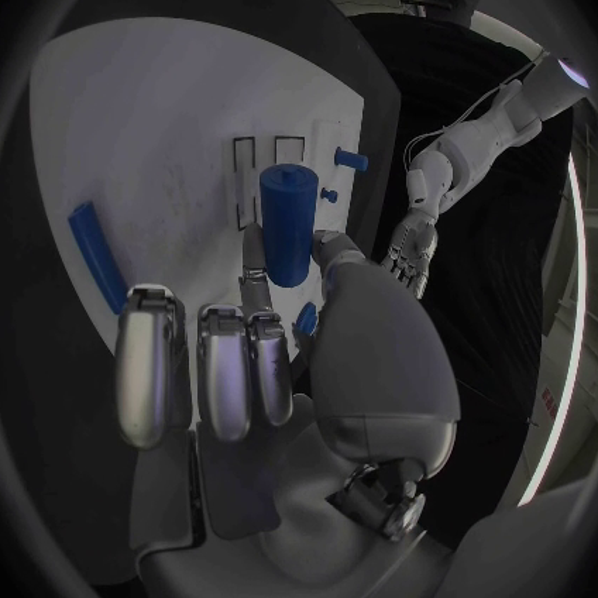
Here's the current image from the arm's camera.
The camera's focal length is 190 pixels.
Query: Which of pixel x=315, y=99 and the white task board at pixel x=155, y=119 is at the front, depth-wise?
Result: The white task board at pixel x=155, y=119, I think.
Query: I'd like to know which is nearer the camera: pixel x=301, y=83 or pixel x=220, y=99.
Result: Pixel x=220, y=99 is closer to the camera.
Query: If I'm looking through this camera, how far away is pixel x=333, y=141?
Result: 209 millimeters, roughly.
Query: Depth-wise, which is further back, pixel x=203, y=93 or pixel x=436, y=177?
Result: Pixel x=436, y=177 lies farther out.
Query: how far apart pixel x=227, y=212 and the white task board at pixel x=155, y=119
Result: Around 76 millimeters, point to point.
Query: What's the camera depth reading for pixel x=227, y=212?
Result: Somewhere near 136 millimeters.
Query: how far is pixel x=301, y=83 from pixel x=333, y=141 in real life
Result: Close to 83 millimeters.
